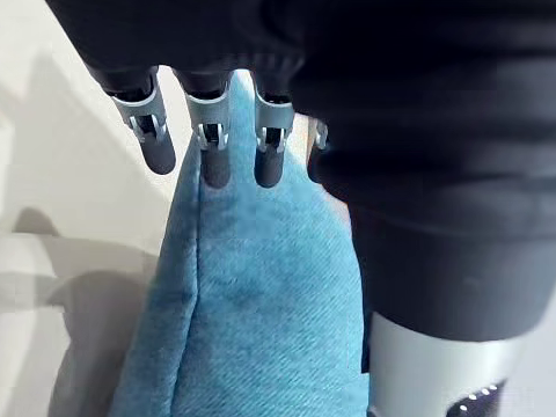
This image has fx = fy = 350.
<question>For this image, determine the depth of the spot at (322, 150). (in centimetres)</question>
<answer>7.2 centimetres.</answer>
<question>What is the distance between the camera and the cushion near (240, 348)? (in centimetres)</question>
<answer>16.2 centimetres.</answer>
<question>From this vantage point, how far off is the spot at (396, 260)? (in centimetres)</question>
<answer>6.5 centimetres.</answer>
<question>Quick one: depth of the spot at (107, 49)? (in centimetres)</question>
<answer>8.6 centimetres.</answer>
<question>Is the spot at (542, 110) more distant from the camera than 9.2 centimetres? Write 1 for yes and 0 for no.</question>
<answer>0</answer>
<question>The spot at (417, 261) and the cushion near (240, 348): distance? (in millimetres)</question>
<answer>123 millimetres.</answer>
